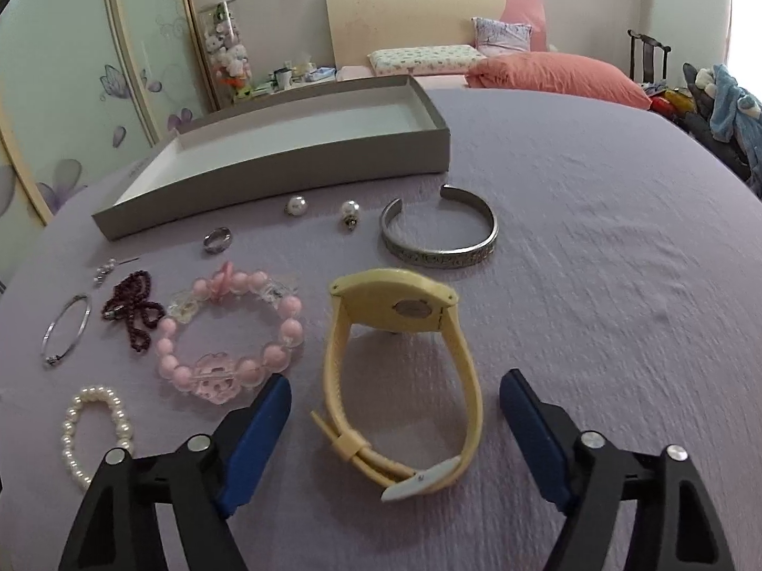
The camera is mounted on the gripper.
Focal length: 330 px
<question>Quick one: is the shallow grey cardboard tray at column 421, row 151 closer to the lens than the watch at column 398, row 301, or farther?
[A] closer
[B] farther</question>
<answer>[B] farther</answer>
<question>Would the robot find the watch narrow enough for its fingers, which open to 3 centimetres?
[A] Yes
[B] No</question>
<answer>[B] No</answer>
<question>To get the shallow grey cardboard tray at column 421, row 151 onto the watch, is the required image direction down or up?
[A] up
[B] down</question>
<answer>[B] down</answer>
